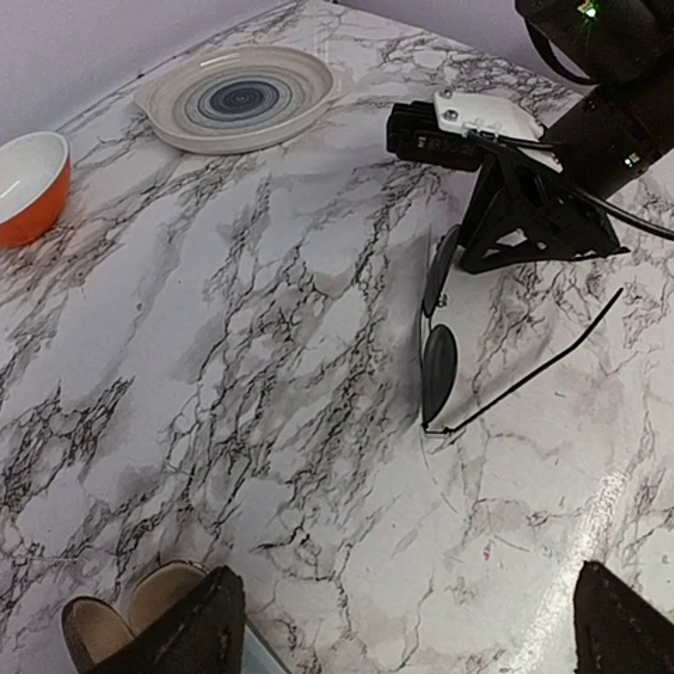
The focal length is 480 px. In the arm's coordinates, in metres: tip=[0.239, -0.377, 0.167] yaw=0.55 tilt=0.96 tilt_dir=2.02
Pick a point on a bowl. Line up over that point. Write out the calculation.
Bowl: pixel (9, 200)
Going straight down, the gripper lands at: (368, 595)
Error right in the picture ~ -0.330 m
Error up in the picture ~ 0.266 m
Picture right, in the arm's axes = (cos(yaw), sin(yaw)) = (cos(0.55), sin(0.55)) = (0.853, 0.523)
Picture up, in the arm's axes = (-sin(yaw), cos(yaw)) = (-0.523, 0.853)
Move = error right * picture right + error up * picture up = -0.330 * (0.853, 0.523) + 0.266 * (-0.523, 0.853) = (-0.421, 0.054) m
Goal = tip + move = (0.239, -0.377) + (-0.421, 0.054) = (-0.182, -0.323) m
Distance to move = sqrt((-0.421)**2 + 0.054**2) = 0.424 m
Lined up before the move (within 0.02 m)? 0.424 >= 0.02, so no
